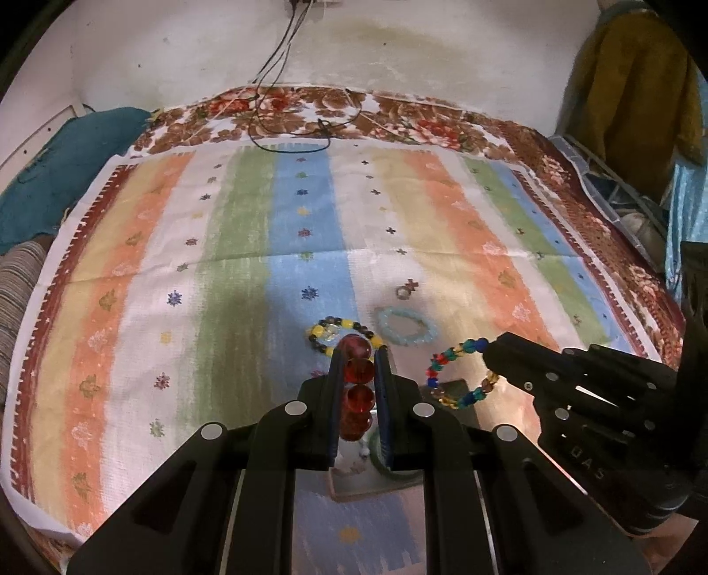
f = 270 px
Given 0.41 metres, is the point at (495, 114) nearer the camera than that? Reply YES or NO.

NO.

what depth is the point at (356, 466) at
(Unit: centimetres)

It's 23.0 centimetres away.

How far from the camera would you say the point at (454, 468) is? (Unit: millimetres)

The depth is 50 millimetres.

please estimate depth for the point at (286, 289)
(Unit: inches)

It's roughly 13.7 inches from the lens.

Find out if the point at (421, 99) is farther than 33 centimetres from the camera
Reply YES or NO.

YES.

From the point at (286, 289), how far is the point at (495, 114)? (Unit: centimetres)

Just about 113.2 centimetres.

